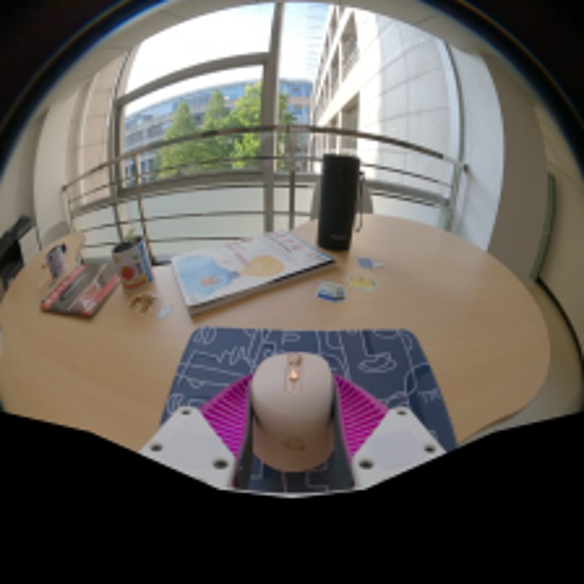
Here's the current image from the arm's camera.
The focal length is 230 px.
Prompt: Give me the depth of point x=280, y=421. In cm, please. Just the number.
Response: 10.2

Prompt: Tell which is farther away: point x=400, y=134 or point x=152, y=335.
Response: point x=400, y=134

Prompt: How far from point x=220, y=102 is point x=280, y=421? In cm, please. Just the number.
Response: 185.0

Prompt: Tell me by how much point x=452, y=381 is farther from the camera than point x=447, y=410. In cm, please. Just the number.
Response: 3.4

